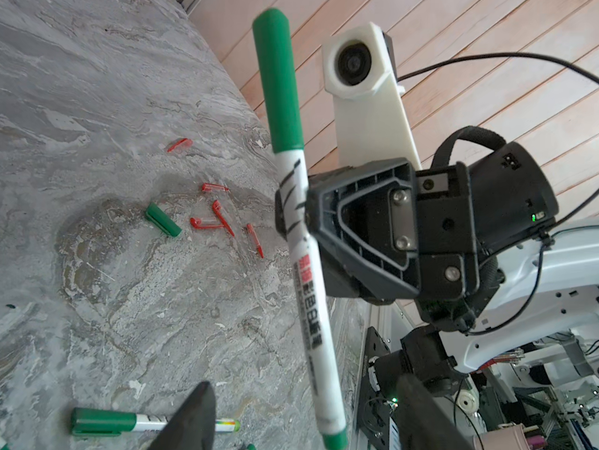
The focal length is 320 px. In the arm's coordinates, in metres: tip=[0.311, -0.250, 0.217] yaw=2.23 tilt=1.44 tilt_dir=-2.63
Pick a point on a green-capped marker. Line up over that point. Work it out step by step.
Green-capped marker: at (306, 265)
Going straight down, the gripper lands: below the picture
Offset right in the picture ≈ -0.008 m
Offset up in the picture ≈ 0.038 m
Picture right, in the arm's axes = (cos(yaw), sin(yaw)) = (cos(2.23), sin(2.23)) = (-0.612, 0.790)
Picture up, in the arm's axes = (-sin(yaw), cos(yaw)) = (-0.790, -0.612)
Move = offset right × picture right + offset up × picture up = -0.008 × (-0.612, 0.790) + 0.038 × (-0.790, -0.612) = (-0.025, -0.030) m
Target = tip + move = (0.311, -0.250) + (-0.025, -0.030) = (0.286, -0.280) m
Distance to move = √((-0.025)² + (-0.030)²) = 0.039 m
Lined up to begin with (within 0.02 m)? 0.039 ≥ 0.02, so no
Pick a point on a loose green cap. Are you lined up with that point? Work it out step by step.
Loose green cap: at (164, 220)
Going straight down, the gripper lands: below the picture
Offset right in the picture ≈ -0.020 m
Offset up in the picture ≈ 0.211 m
Picture right, in the arm's axes = (cos(yaw), sin(yaw)) = (cos(2.23), sin(2.23)) = (-0.612, 0.790)
Picture up, in the arm's axes = (-sin(yaw), cos(yaw)) = (-0.790, -0.612)
Move = offset right × picture right + offset up × picture up = -0.020 × (-0.612, 0.790) + 0.211 × (-0.790, -0.612) = (-0.154, -0.145) m
Target = tip + move = (0.311, -0.250) + (-0.154, -0.145) = (0.157, -0.395) m
Distance to move = √((-0.154)² + (-0.145)²) = 0.212 m
Lined up (within 0.02 m)? 0.212 ≥ 0.02, so no
